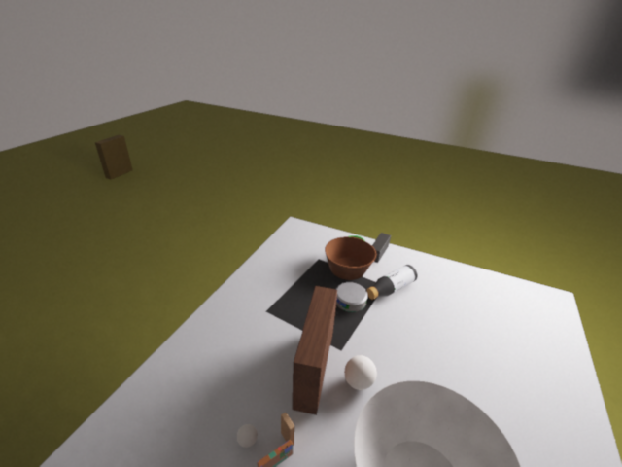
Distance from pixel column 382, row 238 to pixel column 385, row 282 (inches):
9 inches
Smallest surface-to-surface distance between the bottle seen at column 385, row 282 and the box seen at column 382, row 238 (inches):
3 inches
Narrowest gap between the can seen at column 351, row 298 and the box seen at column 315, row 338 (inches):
3 inches
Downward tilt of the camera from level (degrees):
33 deg
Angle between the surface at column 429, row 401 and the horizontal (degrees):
63 deg
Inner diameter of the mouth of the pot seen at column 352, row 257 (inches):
6 inches
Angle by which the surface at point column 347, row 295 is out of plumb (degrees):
89 deg
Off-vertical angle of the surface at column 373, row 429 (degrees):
34 deg
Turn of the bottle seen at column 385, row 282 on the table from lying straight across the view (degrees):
36 deg
